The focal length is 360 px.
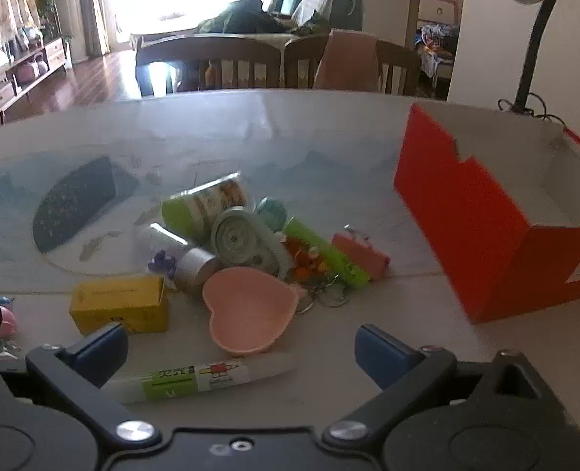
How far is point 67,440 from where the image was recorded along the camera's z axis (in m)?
0.045

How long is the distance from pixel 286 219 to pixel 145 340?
180mm

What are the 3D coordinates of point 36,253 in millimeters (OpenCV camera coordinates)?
(-250, 17, 298)

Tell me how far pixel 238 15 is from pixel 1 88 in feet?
6.829

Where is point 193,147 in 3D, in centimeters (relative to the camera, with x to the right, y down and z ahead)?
(-12.5, -11.7, 45.9)

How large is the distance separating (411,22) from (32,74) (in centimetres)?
325.2

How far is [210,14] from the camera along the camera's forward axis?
129.11 inches

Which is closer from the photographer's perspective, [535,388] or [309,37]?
[535,388]

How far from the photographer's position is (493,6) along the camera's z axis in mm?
795

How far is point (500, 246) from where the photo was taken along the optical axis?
0.233 meters

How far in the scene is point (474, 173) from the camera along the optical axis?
26.1 cm

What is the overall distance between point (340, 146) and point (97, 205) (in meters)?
0.315

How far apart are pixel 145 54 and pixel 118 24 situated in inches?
149.23

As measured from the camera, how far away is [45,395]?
0.208 feet

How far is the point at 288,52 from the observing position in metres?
0.952

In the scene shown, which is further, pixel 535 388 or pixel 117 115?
pixel 117 115

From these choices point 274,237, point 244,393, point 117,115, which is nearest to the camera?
point 244,393

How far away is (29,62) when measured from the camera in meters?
2.555

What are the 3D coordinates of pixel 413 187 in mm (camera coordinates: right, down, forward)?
(131, -51, 366)

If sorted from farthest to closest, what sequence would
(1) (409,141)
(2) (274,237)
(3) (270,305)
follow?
(1) (409,141), (2) (274,237), (3) (270,305)

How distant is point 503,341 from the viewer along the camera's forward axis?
0.849ft

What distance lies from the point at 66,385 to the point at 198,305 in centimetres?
21.2

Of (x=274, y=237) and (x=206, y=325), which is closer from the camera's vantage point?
(x=206, y=325)
